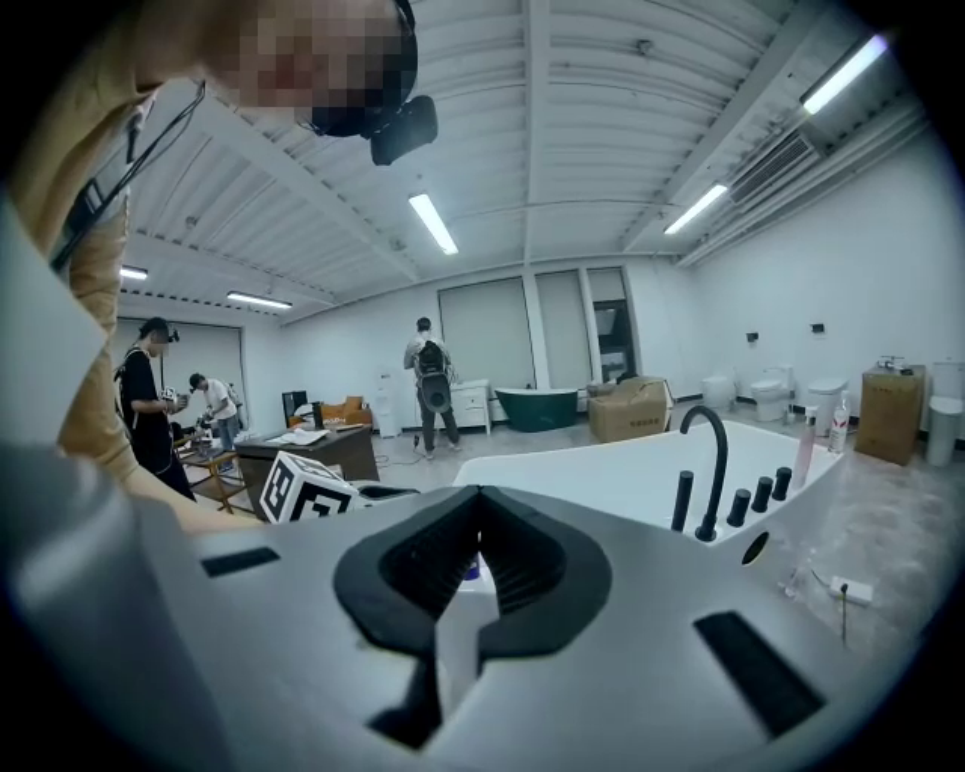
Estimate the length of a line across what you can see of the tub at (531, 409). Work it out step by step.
Physical size ≈ 105.2 cm
Opposite edges: (505, 410), (576, 410)
Size in pixels = 576 − 505 = 71 px
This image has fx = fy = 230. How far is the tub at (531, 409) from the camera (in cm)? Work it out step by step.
Depth = focal length × physical size / size in pixels = 230 × 105.2 / 71 = 340.8 cm
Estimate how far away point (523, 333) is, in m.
3.82
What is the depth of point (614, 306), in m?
3.53
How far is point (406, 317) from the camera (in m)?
4.01
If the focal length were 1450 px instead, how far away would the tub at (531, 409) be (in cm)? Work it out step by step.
Depth = focal length × physical size / size in pixels = 1450 × 105.2 / 71 = 2148.5 cm
